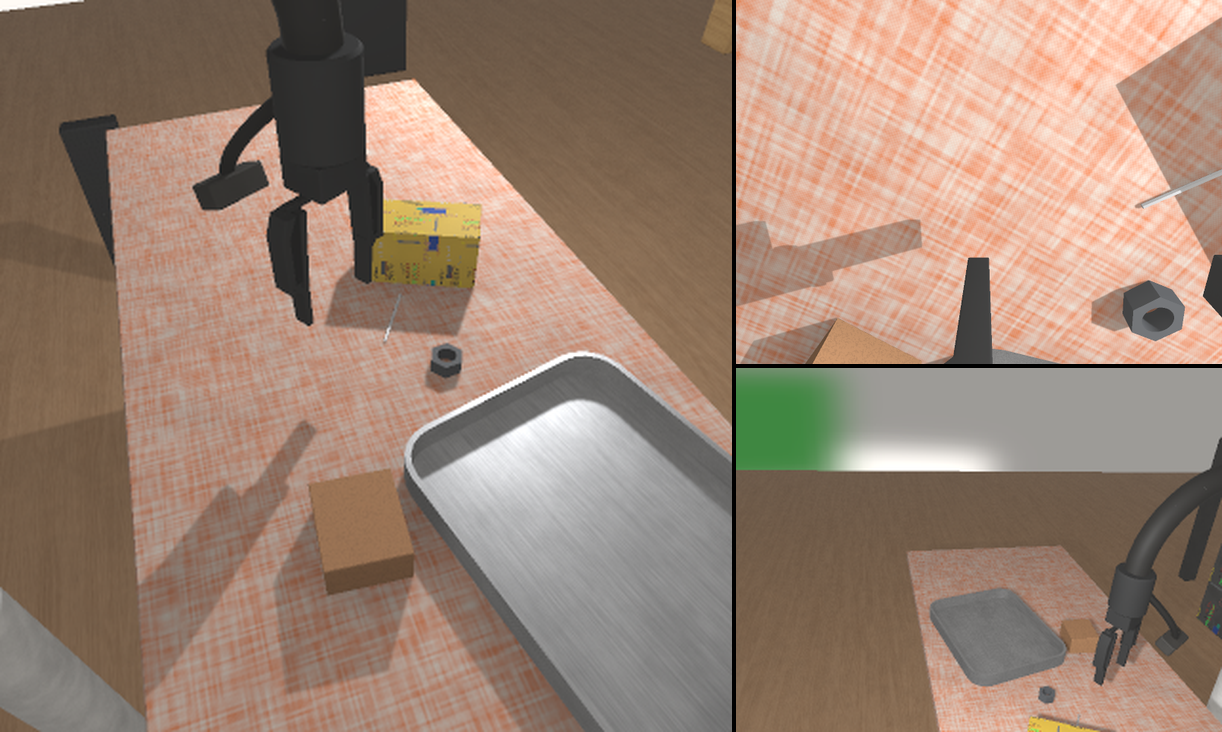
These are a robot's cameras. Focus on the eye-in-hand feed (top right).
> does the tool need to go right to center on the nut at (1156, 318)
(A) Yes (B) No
A
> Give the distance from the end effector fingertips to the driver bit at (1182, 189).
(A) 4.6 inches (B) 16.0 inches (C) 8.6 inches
A
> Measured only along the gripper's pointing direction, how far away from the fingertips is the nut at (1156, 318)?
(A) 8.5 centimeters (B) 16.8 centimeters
A
